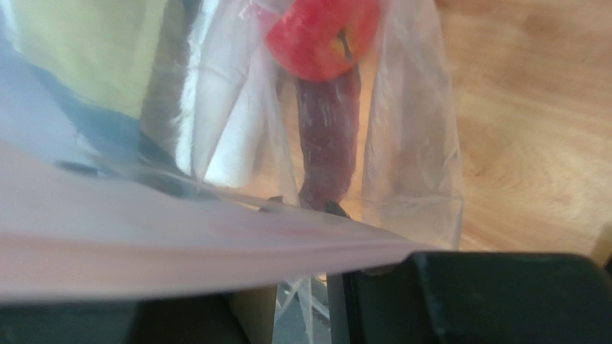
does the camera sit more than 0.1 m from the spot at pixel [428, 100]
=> yep
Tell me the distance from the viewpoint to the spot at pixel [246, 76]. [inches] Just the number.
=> 11.5
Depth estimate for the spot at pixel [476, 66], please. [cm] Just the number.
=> 21.3
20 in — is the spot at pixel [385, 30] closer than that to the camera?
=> yep
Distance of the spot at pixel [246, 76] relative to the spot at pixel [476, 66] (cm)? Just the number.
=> 19.2
